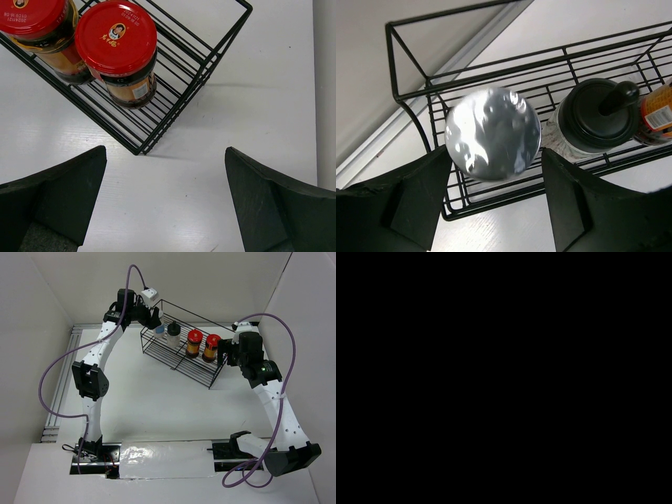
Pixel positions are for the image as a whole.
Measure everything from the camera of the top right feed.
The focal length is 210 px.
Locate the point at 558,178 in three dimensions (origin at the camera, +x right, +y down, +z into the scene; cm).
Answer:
(2.7, 2.5, 10.2)

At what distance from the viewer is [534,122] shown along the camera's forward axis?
128 millimetres

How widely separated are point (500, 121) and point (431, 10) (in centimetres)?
31.4

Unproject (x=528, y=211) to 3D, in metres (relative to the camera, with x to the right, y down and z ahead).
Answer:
(0.044, 0.156, 0.382)

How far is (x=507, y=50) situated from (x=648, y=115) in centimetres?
33.2

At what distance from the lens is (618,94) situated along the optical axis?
13.6cm

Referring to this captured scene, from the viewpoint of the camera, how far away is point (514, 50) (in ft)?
1.55

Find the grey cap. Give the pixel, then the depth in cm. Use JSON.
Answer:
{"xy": [492, 133], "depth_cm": 12.4}

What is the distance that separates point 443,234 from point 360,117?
0.27m

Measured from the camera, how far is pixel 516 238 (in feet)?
1.21

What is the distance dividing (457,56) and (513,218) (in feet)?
1.21

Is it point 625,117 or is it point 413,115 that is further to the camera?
point 413,115

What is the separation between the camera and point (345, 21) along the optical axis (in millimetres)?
249

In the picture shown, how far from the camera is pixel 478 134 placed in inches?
4.88

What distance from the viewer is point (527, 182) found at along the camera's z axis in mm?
395

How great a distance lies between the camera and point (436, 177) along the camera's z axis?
12.2cm

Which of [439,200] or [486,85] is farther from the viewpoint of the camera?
[486,85]

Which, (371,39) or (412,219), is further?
(371,39)
